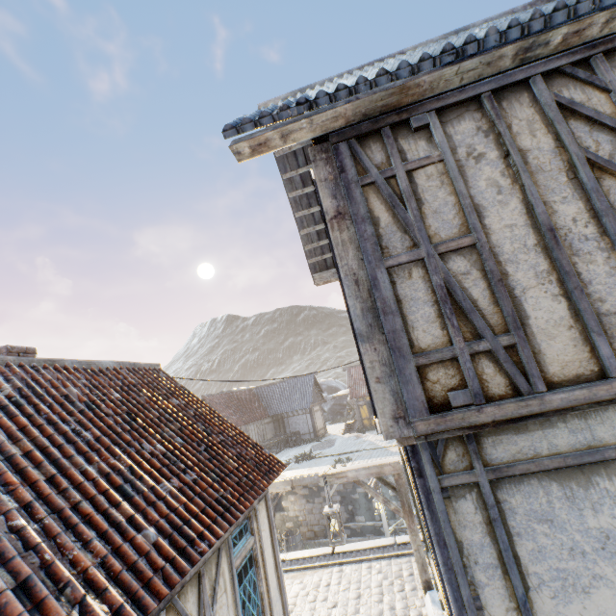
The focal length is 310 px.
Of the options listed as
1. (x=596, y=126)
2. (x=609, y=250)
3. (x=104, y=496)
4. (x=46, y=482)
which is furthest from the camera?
(x=104, y=496)

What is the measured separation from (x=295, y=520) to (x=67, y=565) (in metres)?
16.8

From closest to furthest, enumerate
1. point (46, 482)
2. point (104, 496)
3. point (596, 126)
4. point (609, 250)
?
point (609, 250)
point (596, 126)
point (46, 482)
point (104, 496)

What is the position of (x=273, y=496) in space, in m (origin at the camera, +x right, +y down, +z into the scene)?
(-1.94, 10.67, 17.47)

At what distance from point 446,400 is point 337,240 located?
1.73 metres

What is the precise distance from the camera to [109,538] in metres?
3.12

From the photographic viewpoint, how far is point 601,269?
8.14ft

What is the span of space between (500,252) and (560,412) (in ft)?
4.42

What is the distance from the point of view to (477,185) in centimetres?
283

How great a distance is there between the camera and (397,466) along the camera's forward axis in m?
5.49

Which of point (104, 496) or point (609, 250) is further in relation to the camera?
point (104, 496)

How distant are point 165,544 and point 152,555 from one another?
21 centimetres

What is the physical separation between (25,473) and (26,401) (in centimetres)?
147

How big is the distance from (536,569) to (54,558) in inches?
163

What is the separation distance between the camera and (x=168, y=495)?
4.19 metres

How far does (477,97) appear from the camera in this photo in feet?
9.83

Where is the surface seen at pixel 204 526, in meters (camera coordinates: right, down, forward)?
(-1.35, 2.85, 4.02)

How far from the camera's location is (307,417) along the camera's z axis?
29.2m

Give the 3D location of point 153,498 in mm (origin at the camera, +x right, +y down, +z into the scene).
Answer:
(-1964, 2417, 3916)

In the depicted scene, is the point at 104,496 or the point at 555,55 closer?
the point at 555,55

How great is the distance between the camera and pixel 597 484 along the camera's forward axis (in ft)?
8.75

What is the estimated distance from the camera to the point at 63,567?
104 inches

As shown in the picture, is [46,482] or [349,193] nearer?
[349,193]
